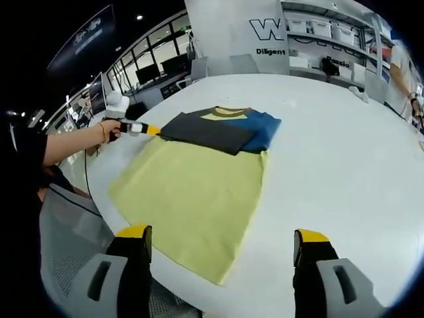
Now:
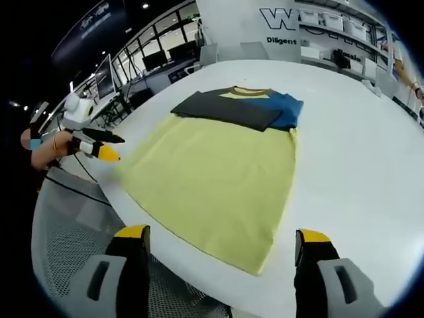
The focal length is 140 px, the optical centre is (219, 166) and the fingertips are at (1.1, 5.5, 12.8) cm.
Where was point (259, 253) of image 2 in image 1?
[222, 267]
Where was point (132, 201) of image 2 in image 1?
[122, 218]
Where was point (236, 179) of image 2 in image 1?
[207, 202]
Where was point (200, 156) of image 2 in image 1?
[178, 180]
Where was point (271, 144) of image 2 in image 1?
[241, 168]
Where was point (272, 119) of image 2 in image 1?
[245, 142]
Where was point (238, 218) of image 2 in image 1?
[206, 236]
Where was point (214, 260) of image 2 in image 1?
[186, 271]
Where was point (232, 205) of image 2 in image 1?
[201, 225]
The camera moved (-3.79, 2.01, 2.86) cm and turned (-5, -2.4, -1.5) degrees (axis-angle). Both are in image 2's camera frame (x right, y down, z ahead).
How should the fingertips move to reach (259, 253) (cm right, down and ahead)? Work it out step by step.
In image 1: (222, 267)
Lens distortion: too large to triangulate
Depth by eye ≈ 13.2 cm
Right of the camera ≈ 4.5 cm
Down from the camera ≈ 9.9 cm
From the fingertips = (right, down, depth) - fingertips = (4.5, 9.9, 13.2) - (1.1, 5.5, 12.8) = (3.4, 4.4, 0.4) cm
Between the fingers? no
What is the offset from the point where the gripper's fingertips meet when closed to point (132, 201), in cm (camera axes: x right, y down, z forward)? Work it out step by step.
In image 1: (122, 218)
Lens distortion: too large to triangulate
Depth by eye ≈ 21.6 cm
Right of the camera ≈ -16.0 cm
Down from the camera ≈ 6.4 cm
From the fingertips = (right, down, depth) - fingertips = (-16.0, 6.4, 21.6) - (1.1, 5.5, 12.8) = (-17.1, 0.9, 8.8) cm
Between the fingers? no
